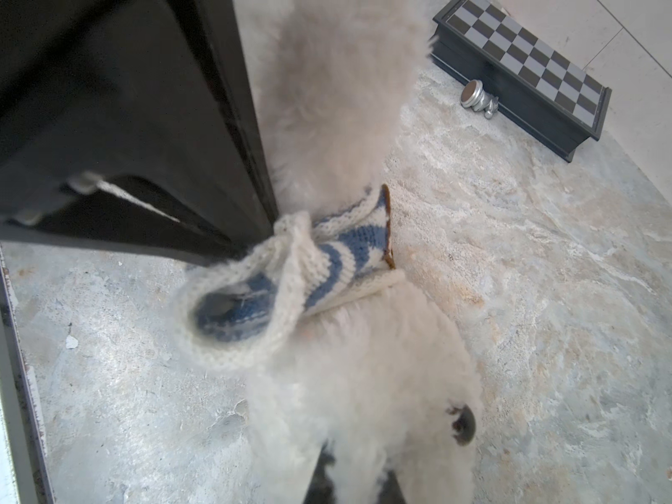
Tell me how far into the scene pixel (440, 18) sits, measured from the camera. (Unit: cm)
36.9 cm
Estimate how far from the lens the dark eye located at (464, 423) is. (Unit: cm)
9.9 cm
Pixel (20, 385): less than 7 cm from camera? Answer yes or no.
no
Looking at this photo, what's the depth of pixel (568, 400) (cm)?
24.0 cm
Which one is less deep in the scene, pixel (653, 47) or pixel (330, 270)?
pixel (330, 270)
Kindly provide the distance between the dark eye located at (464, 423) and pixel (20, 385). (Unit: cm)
25.1 cm
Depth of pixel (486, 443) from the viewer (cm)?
21.1 cm
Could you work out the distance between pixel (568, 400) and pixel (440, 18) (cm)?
42.5 cm
